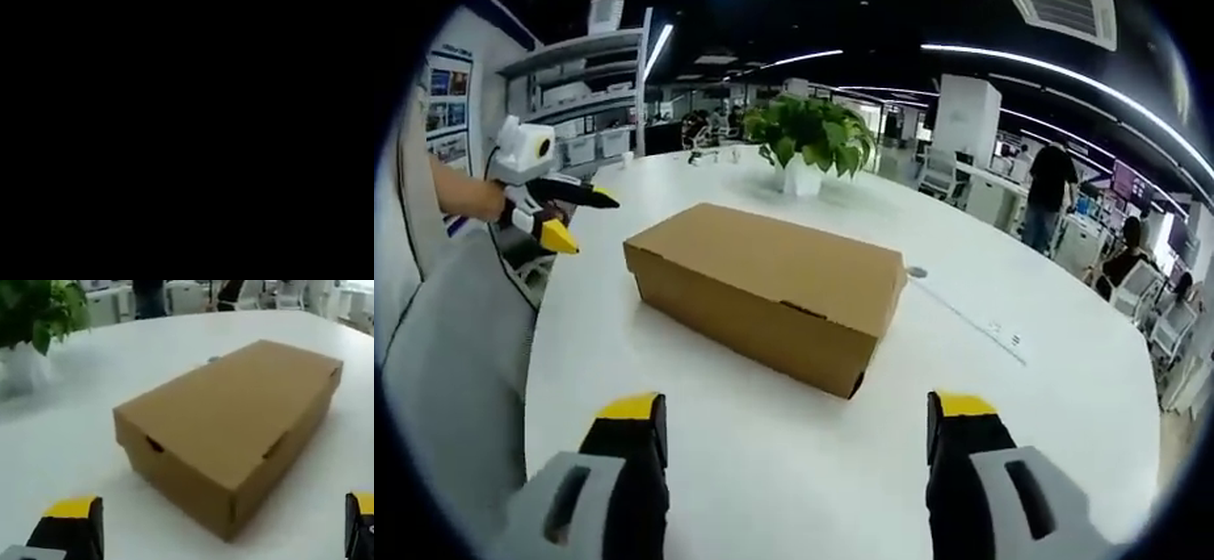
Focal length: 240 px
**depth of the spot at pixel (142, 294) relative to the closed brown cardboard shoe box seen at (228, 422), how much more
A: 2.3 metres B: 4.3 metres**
A

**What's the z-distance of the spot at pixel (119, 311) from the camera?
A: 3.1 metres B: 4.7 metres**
A

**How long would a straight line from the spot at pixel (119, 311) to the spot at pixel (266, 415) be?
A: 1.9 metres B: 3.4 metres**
B

